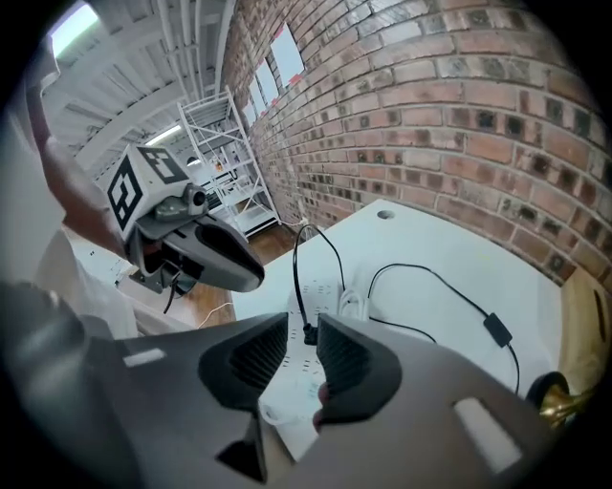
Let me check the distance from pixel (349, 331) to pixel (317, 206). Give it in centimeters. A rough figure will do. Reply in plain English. About 96 cm, straight-line.
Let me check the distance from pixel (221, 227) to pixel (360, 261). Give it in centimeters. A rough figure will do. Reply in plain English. About 28 cm, straight-line.
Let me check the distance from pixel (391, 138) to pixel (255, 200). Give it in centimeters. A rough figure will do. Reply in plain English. About 289 cm, straight-line.
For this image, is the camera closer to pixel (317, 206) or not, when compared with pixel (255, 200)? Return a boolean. True
